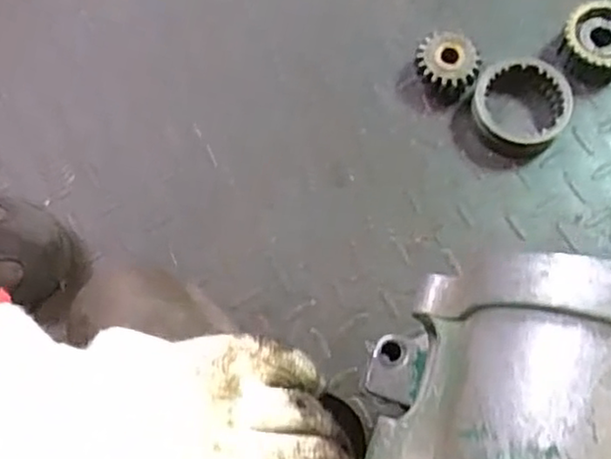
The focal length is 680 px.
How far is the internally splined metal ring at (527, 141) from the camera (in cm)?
49.9
